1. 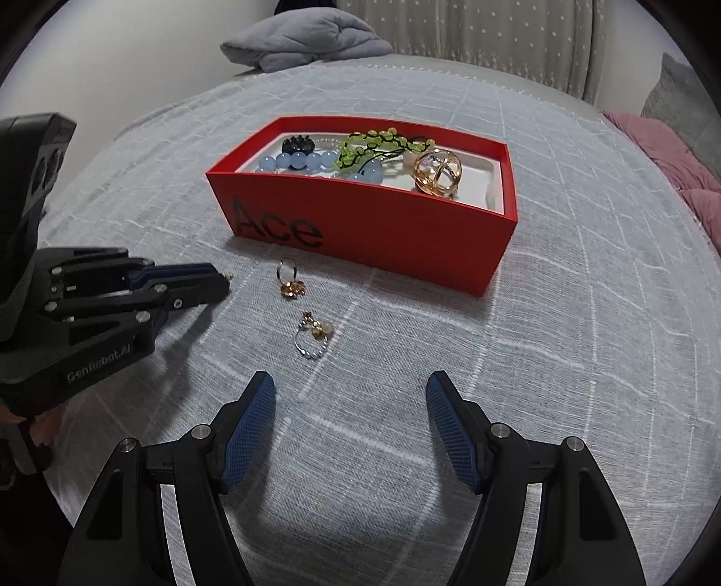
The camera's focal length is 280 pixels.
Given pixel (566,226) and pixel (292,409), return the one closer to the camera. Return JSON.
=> {"estimate": "pixel (292,409)"}
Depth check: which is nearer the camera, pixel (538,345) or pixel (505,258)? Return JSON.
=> {"estimate": "pixel (538,345)"}
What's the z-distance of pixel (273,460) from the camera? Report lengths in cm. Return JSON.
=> {"estimate_cm": 10.4}
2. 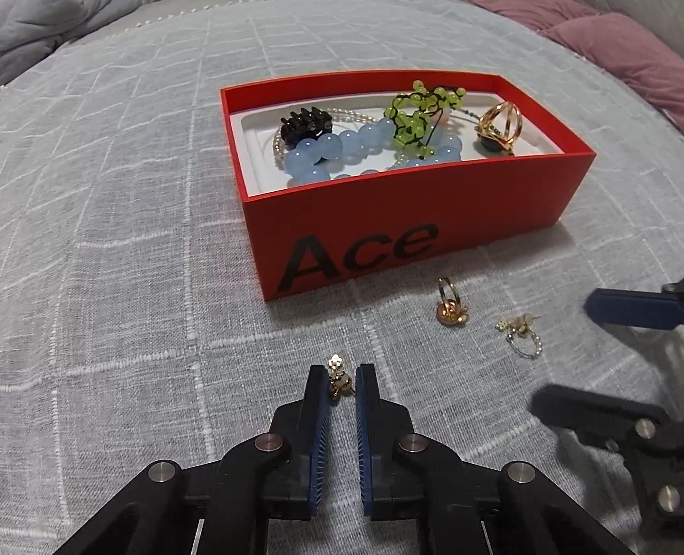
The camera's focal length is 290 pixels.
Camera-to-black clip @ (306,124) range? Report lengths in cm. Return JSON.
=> {"estimate_cm": 13.4}
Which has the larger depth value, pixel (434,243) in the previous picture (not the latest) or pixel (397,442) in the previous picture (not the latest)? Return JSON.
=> {"estimate": "pixel (434,243) in the previous picture (not the latest)"}
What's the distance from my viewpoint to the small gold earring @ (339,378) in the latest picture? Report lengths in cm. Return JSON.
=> {"estimate_cm": 11.7}
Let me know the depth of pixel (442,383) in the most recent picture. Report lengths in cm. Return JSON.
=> {"estimate_cm": 11.7}
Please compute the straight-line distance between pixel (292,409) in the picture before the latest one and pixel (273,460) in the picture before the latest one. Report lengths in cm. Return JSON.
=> {"estimate_cm": 2.6}
